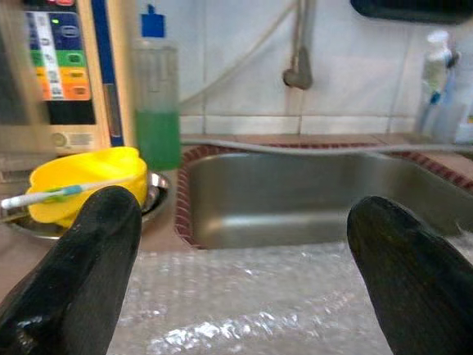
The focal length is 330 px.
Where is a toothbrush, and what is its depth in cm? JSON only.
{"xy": [51, 196], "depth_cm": 25.0}
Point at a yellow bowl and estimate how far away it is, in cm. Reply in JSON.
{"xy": [114, 163], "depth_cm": 37.6}
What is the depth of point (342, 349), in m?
0.19
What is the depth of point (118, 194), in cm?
9.2
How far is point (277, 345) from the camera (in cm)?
19.1
